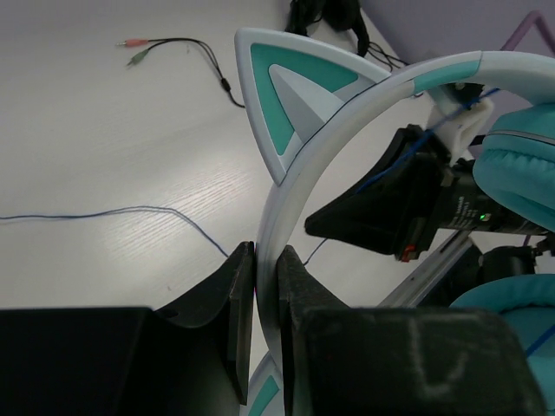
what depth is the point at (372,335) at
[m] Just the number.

0.032

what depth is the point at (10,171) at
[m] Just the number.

0.393

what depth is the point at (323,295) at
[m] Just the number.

0.087

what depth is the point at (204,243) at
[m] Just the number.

0.450

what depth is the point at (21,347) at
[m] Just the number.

0.032

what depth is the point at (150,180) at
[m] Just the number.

0.452

